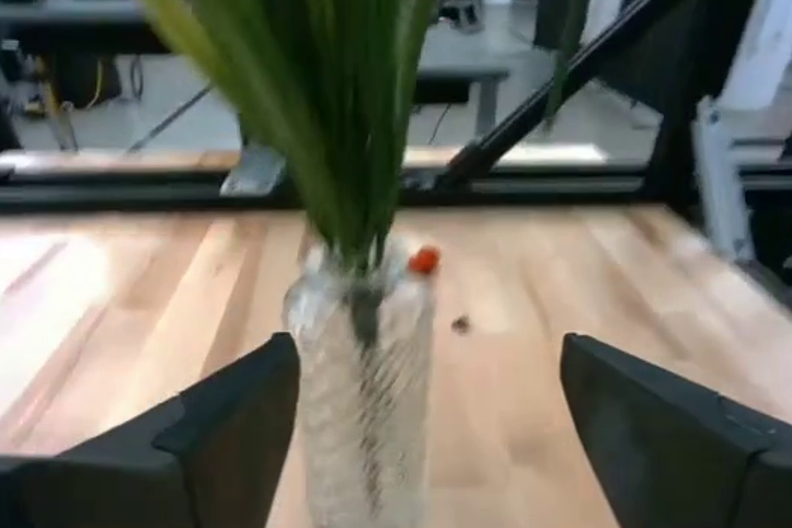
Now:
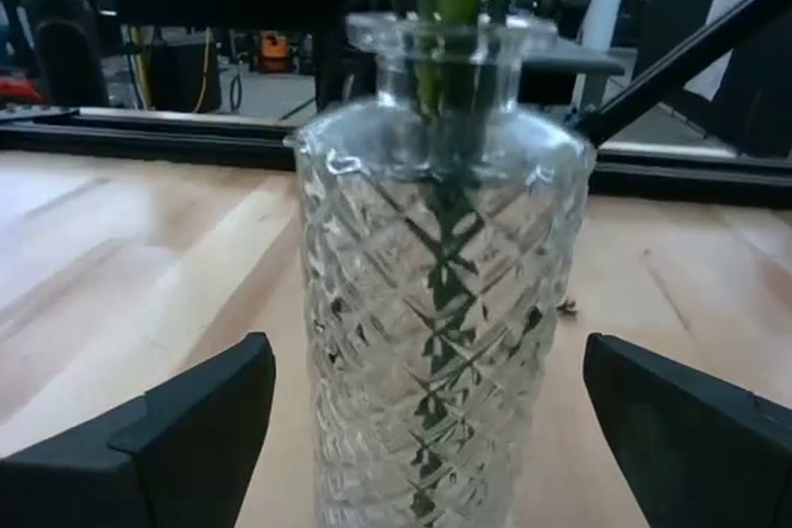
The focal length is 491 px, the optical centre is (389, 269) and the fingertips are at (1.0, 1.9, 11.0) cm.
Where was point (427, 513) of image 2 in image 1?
[373, 491]
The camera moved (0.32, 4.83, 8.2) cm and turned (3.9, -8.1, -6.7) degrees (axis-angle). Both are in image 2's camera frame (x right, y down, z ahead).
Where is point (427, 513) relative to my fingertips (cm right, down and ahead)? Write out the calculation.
Same point in image 1: (373, 491)
Lens distortion: small, but there's too little parallax to triangulate reliably
Depth ≈ 10.8 cm
Right of the camera = (x − centre x) × depth / focal length = (427 − 389) × 10.8 / 491 = 0.8 cm
Down from the camera = (y − centre y) × depth / focal length = (513 − 269) × 10.8 / 491 = 5.4 cm
Offset = (right, down, depth) − fingertips = (0.8, 5.4, 10.8) − (1.0, 1.9, 11.0) = (-0.2, 3.5, -0.2) cm
If I closed now, would that point be between the fingertips? no
